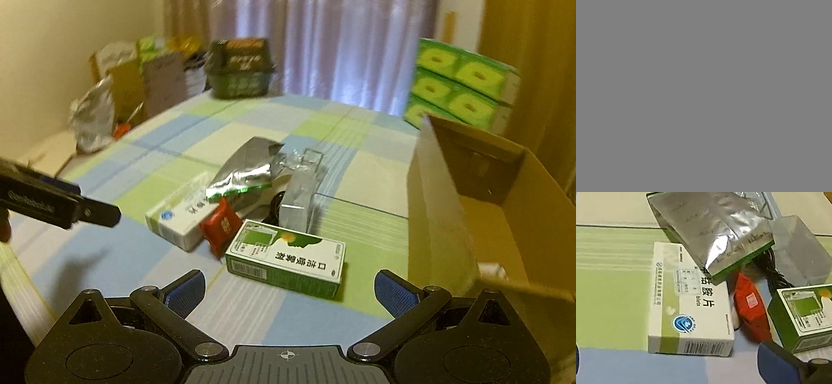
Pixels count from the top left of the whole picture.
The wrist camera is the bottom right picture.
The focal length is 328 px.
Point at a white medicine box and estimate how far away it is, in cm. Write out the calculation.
Position in the image: (690, 310)
Edges: (650, 297), (730, 301)
Span in pixels = sqrt((730 - 650)^2 + (301 - 297)^2) = 80 px
Real span ≈ 7.2 cm
Distance = focal length * real span / span in pixels = 328 * 7.2 / 80 = 29.5 cm
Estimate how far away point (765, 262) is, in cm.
35.8
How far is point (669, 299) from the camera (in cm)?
28.6
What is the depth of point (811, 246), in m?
0.326
